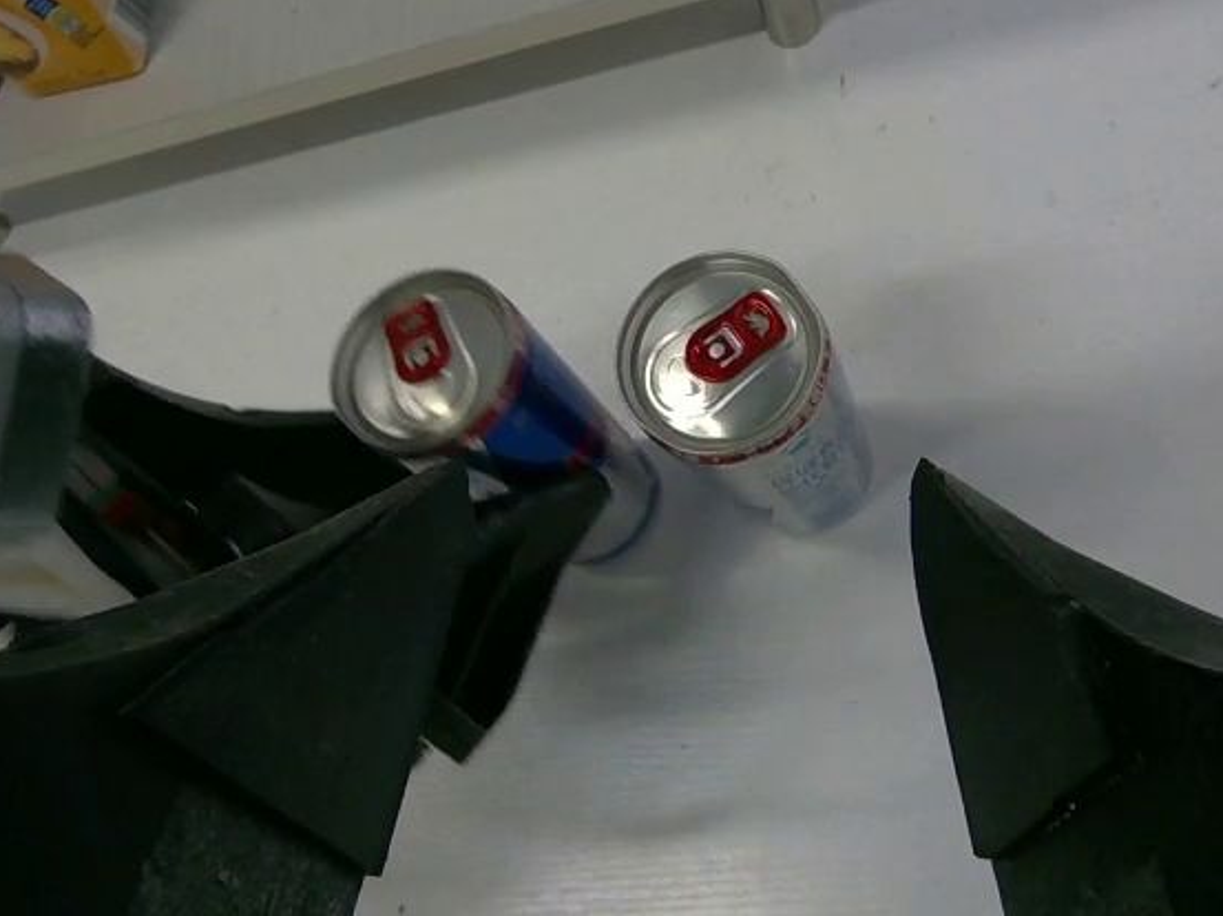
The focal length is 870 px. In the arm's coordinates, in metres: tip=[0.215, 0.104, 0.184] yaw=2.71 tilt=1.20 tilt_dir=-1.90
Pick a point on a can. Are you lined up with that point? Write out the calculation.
Can: pixel (441, 372)
Going straight down, the gripper lands at: (842, 580)
Gap right in the picture: about -0.078 m
Gap up in the picture: about 0.041 m
Picture right, in the arm's axes = (cos(yaw), sin(yaw)) = (cos(2.71), sin(2.71)) = (-0.908, 0.418)
Picture up, in the arm's axes = (-sin(yaw), cos(yaw)) = (-0.418, -0.908)
Move = gap right * picture right + gap up * picture up = -0.078 * (-0.908, 0.418) + 0.041 * (-0.418, -0.908) = (0.054, -0.070) m
New position = tip + move = (0.215, 0.104) + (0.054, -0.070) = (0.269, 0.034) m
Length of the move = sqrt(0.054^2 + (-0.070)^2) = 0.088 m
Lined up (within 0.02 m)? 0.088 >= 0.02, so no
